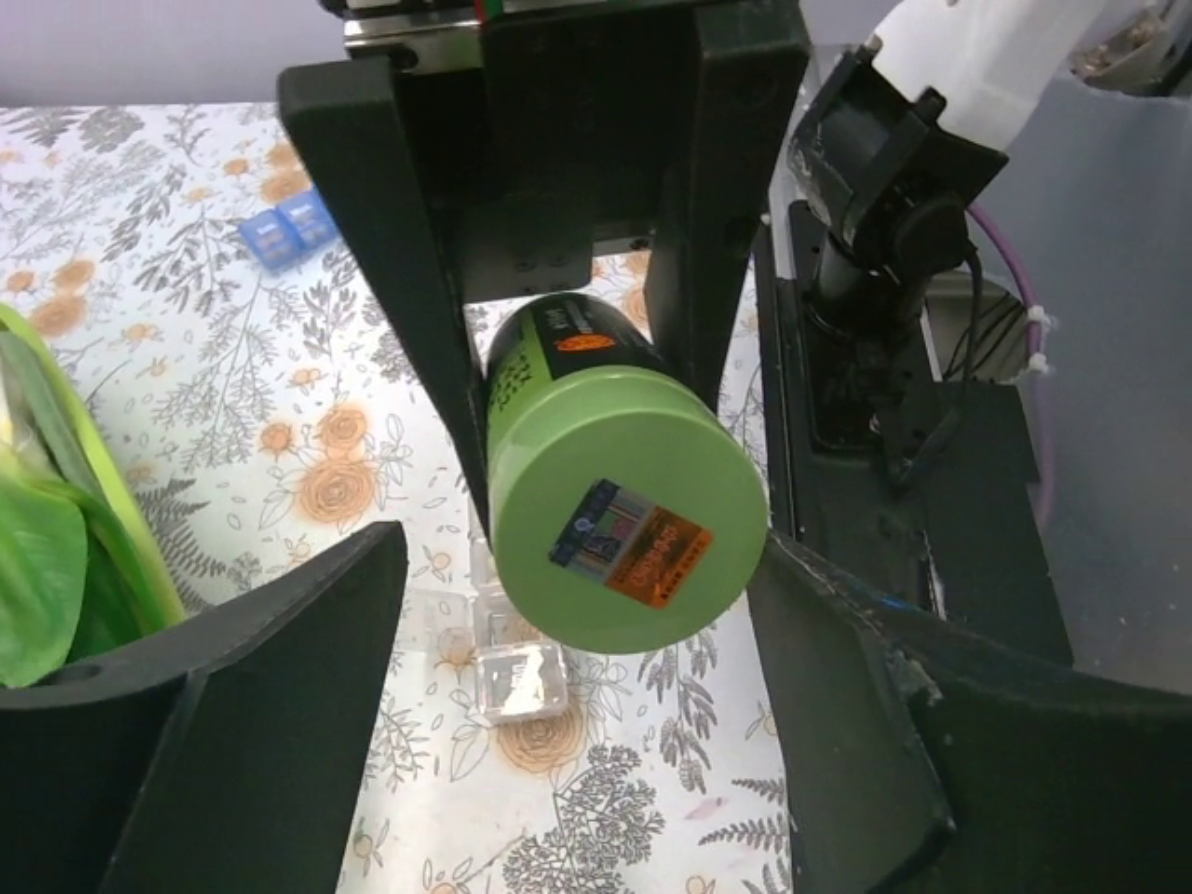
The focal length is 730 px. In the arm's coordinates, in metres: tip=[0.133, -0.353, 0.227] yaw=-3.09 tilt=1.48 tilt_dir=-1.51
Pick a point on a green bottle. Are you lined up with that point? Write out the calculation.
Green bottle: at (626, 503)
Going straight down, the gripper lands at: (574, 542)
Offset right in the image ≈ 0.011 m
Offset up in the image ≈ -0.007 m (measured parallel to the ground, though from here the point appears above the landing spot)
Image right, in the arm's axes = (cos(yaw), sin(yaw)) = (cos(-3.09), sin(-3.09)) = (-0.999, -0.052)
Image up, in the arm's axes = (-sin(yaw), cos(yaw)) = (0.052, -0.999)
Move = offset right × image right + offset up × image up = 0.011 × (-0.999, -0.052) + (-0.007) × (0.052, -0.999) = (-0.011, 0.006) m
New position = tip + move = (0.133, -0.353) + (-0.011, 0.006) = (0.122, -0.347) m
Length of the move = √((-0.011)² + 0.006²) = 0.013 m
Lined up (within 0.02 m)? 0.013 < 0.02, so yes
